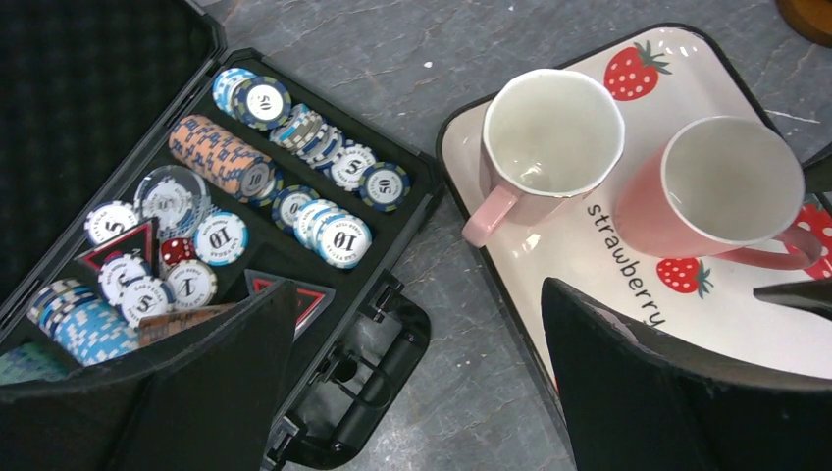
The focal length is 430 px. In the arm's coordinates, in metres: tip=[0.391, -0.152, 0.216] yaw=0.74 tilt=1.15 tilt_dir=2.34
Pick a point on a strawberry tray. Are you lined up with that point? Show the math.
Strawberry tray: pixel (708, 311)
Spot straight below the gripper: (438, 324)
Error right in the picture ~ 0.214 m
Error up in the picture ~ 0.006 m
Picture right, in the arm's axes = (cos(yaw), sin(yaw)) = (cos(0.74), sin(0.74)) = (0.738, 0.674)
Picture up, in the arm's axes = (-sin(yaw), cos(yaw)) = (-0.674, 0.738)
Move = error right * picture right + error up * picture up = 0.214 * (0.738, 0.674) + 0.006 * (-0.674, 0.738) = (0.154, 0.149) m
Target = tip + move = (0.391, -0.152) + (0.154, 0.149) = (0.545, -0.003) m
Distance to move = sqrt(0.154**2 + 0.149**2) = 0.214 m
Lined up (within 0.02 m)? 0.214 >= 0.02, so no
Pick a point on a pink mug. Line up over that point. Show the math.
Pink mug: pixel (711, 196)
Spot straight below the gripper: (438, 324)
Error right in the picture ~ 0.199 m
Error up in the picture ~ 0.083 m
Picture right, in the arm's axes = (cos(yaw), sin(yaw)) = (cos(0.74), sin(0.74)) = (0.738, 0.674)
Picture up, in the arm's axes = (-sin(yaw), cos(yaw)) = (-0.674, 0.738)
Move = error right * picture right + error up * picture up = 0.199 * (0.738, 0.674) + 0.083 * (-0.674, 0.738) = (0.091, 0.195) m
Target = tip + move = (0.391, -0.152) + (0.091, 0.195) = (0.482, 0.043) m
Distance to move = sqrt(0.091**2 + 0.195**2) = 0.215 m
Lined up already (within 0.02 m)? 0.215 >= 0.02, so no
